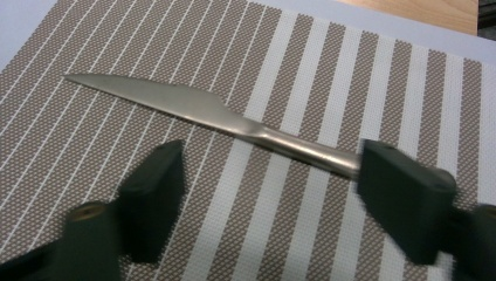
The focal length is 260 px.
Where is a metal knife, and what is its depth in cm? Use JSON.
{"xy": [181, 101], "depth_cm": 15.1}
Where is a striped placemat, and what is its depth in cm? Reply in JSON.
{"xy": [339, 84], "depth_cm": 15.9}
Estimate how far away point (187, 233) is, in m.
0.127
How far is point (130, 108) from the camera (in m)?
0.150
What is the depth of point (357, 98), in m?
0.156
